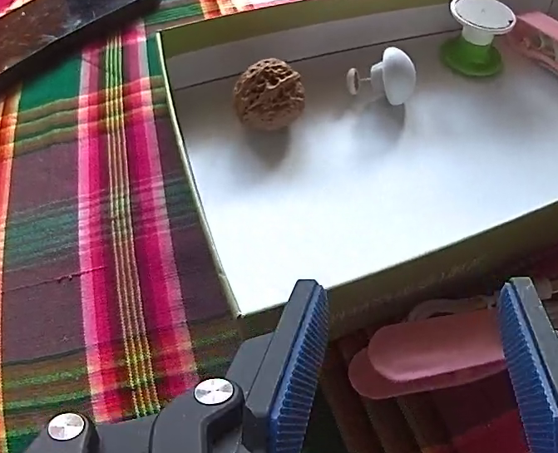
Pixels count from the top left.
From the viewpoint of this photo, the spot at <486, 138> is 214 mm away.
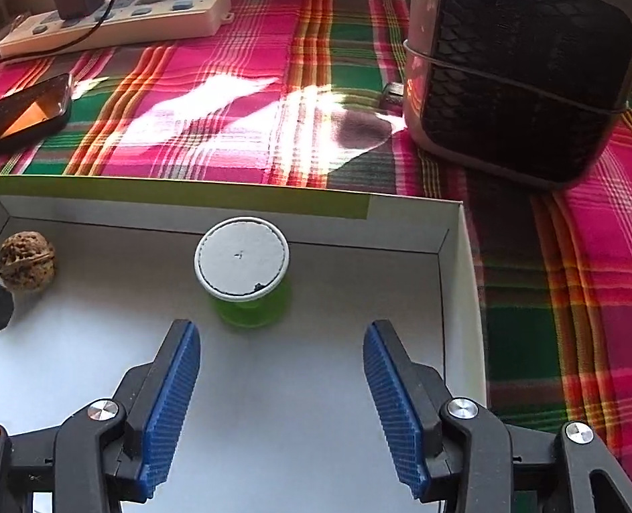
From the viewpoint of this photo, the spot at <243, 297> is 136 mm away.
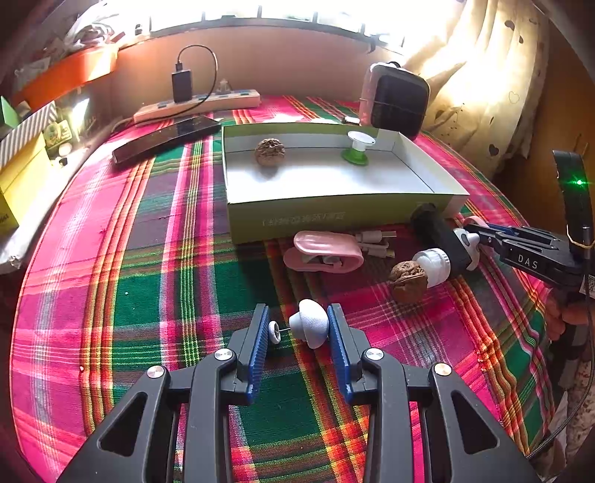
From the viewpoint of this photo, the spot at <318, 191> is 206 mm away.
